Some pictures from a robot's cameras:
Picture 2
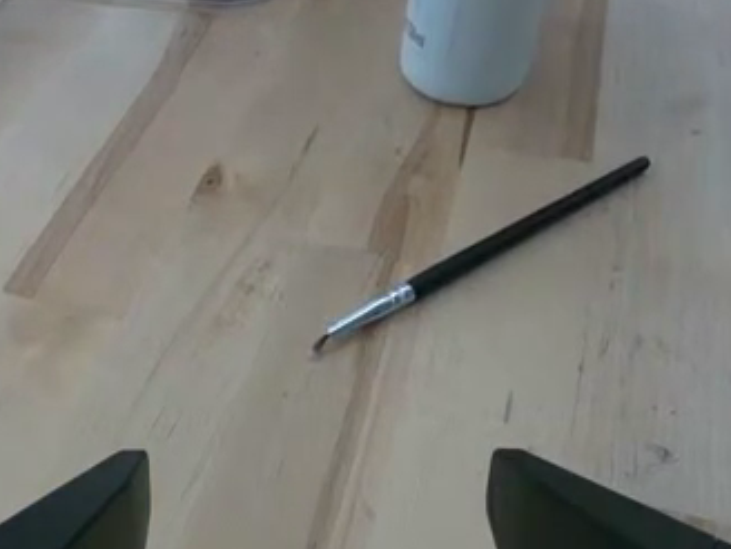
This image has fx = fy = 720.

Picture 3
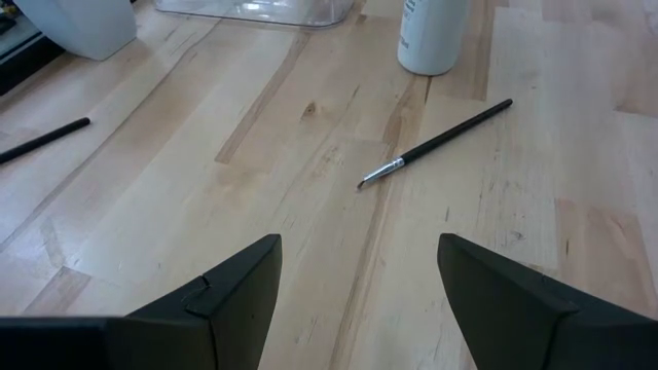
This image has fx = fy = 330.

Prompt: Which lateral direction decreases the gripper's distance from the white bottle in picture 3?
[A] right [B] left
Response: A

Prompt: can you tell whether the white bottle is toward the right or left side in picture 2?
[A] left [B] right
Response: B

